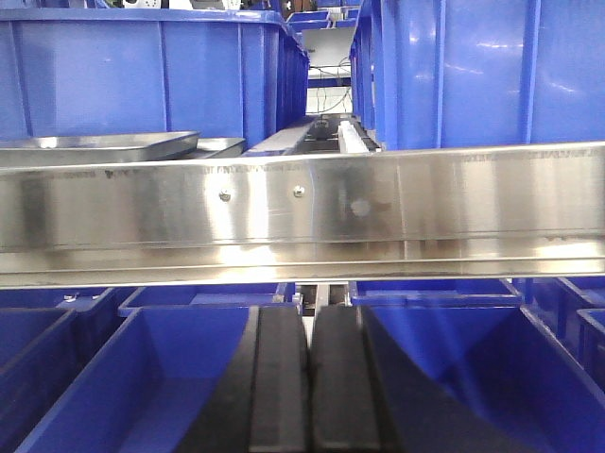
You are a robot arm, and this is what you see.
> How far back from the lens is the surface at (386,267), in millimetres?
345 mm or so.
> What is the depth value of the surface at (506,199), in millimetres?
Maybe 322 mm.
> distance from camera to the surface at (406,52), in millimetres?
About 355 mm.
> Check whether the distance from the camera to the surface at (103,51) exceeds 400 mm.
Yes.
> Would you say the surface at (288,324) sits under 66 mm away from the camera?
No.
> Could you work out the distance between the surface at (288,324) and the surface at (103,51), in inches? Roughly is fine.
My estimate is 22 in.
